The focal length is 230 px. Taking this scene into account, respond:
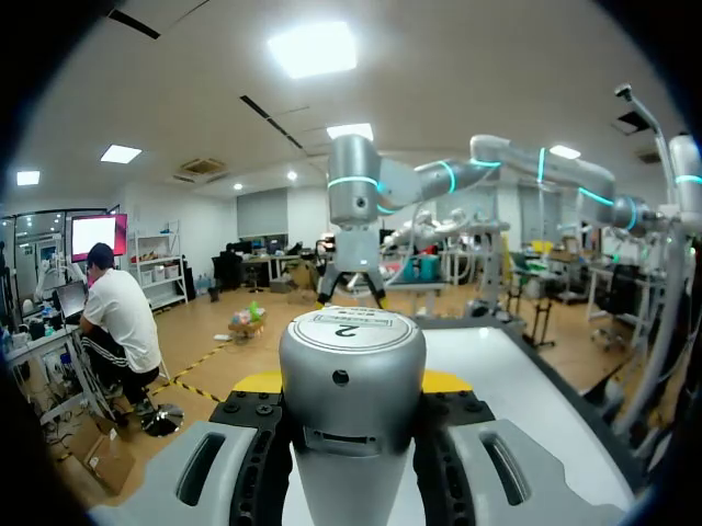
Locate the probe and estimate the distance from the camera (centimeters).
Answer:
(351, 362), 6.2 centimeters

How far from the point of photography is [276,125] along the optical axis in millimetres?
2448

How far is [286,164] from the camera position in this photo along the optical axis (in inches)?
153.46

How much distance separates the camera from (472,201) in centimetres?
441.2

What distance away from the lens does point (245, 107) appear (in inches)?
73.43

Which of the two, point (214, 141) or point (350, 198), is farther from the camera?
point (214, 141)

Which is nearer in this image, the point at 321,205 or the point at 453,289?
the point at 453,289

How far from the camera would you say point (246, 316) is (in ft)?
8.031

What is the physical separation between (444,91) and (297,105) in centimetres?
161.7

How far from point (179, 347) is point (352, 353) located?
2.931 m

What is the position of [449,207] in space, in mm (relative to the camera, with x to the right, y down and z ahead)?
(1973, -1361, 4566)

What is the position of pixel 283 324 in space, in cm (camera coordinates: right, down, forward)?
(-96.6, 71.0, 290.9)

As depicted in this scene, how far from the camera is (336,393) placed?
0.201 ft

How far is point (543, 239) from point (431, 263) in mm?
3860

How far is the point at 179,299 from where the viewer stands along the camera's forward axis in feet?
11.809

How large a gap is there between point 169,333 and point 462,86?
4.581 m

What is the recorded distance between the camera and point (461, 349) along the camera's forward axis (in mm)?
585

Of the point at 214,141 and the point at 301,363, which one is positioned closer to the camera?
the point at 301,363
